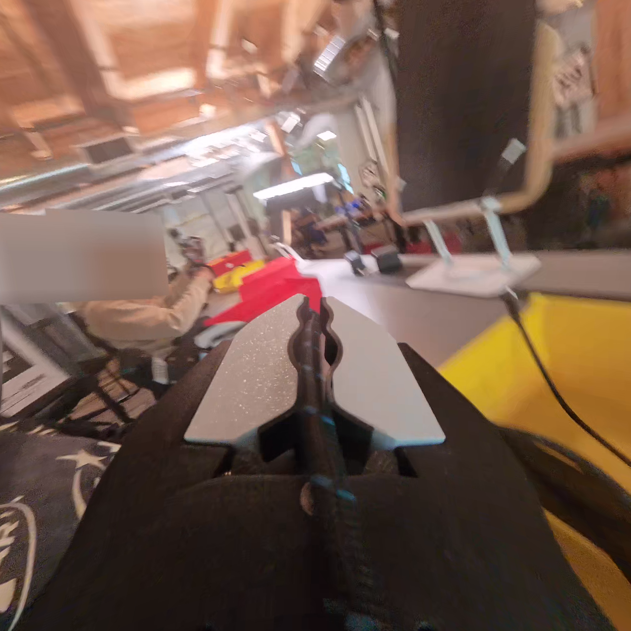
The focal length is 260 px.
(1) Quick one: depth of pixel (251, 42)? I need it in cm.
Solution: 369.1
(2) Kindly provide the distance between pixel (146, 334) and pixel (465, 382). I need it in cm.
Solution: 114.2
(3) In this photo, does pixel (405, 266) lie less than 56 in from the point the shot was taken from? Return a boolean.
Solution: True
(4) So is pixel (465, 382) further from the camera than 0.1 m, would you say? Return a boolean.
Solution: True
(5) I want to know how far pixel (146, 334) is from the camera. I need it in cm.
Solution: 105.0
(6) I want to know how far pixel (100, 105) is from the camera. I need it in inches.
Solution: 151.6
